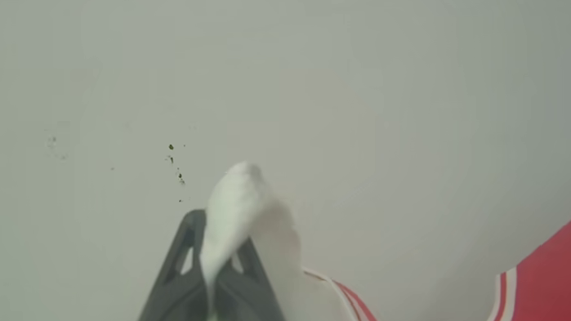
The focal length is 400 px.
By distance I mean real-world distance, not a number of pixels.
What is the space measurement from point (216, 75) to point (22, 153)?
0.196m

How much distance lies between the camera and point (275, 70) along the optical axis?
421 mm

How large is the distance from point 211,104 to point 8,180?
203 mm

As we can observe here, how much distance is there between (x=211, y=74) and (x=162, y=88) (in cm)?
5.0

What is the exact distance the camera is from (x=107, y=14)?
0.348m

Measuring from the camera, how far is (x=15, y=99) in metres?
0.322

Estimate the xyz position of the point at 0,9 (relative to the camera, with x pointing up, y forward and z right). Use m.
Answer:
(0.132, 0.315, -0.243)

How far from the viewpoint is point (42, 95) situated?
1.087ft

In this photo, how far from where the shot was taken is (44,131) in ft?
1.096

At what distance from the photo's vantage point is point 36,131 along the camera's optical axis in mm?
331

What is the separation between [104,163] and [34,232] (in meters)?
0.091

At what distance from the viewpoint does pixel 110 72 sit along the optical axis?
353 millimetres

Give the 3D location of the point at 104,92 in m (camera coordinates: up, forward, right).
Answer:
(0.064, 0.352, -0.167)

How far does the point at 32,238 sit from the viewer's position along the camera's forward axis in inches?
13.16

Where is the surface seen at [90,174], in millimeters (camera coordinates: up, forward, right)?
(-12, 356, -185)

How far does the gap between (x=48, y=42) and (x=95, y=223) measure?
17.1 cm

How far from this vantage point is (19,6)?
32.0 centimetres
